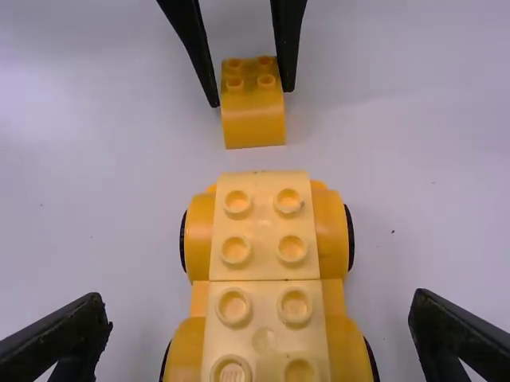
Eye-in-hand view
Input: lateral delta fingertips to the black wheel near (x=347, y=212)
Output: 0.032 meters to the right, more or less.
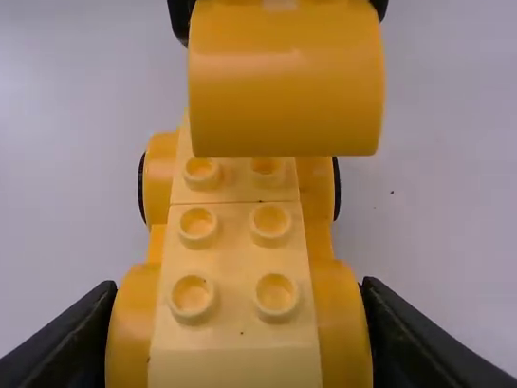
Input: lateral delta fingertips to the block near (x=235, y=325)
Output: 0.001 meters to the left, more or less.
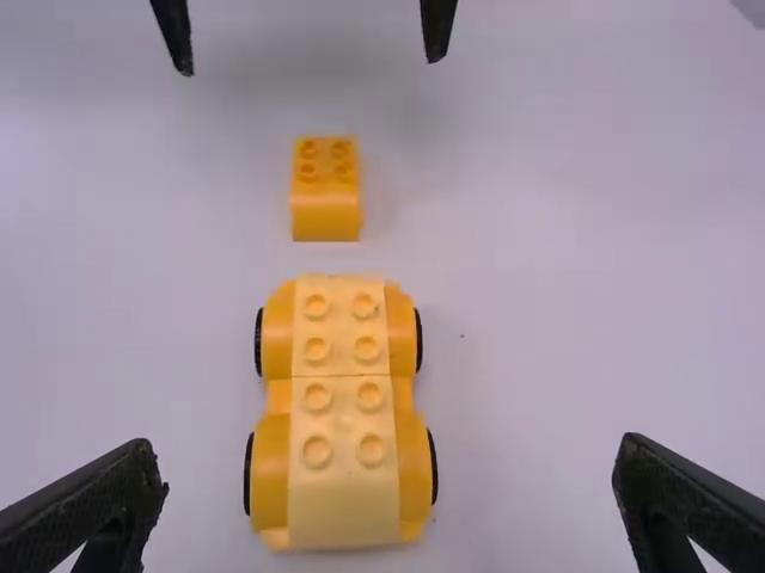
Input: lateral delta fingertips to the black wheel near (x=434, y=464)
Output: 0.015 meters to the right, more or less.
